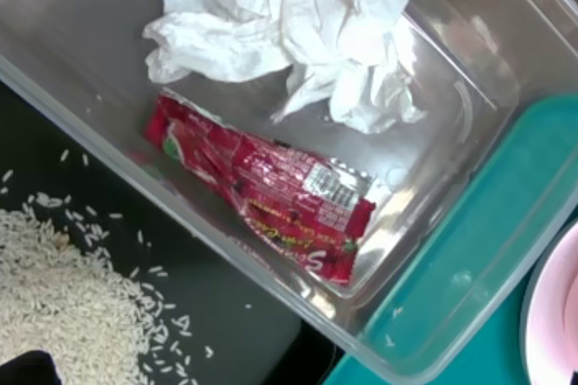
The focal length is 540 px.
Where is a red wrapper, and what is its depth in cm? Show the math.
Position in the image: (295, 196)
Edges: (149, 124), (360, 238)
Size in the image = √((360 - 149)² + (238 - 124)²) = 240 px
True size ≈ 13.0 cm
Distance = focal length × true size / size in the image = 540 × 13.0 / 240 = 29.2 cm
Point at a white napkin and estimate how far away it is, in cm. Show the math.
Position in the image: (274, 9)
Edges: (165, 13), (402, 13)
Size in the image = 402 - 165 = 237 px
True size ≈ 12.3 cm
Distance = focal length × true size / size in the image = 540 × 12.3 / 237 = 28.0 cm
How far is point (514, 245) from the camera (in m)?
0.260
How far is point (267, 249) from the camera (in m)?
0.287
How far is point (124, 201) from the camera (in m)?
0.299
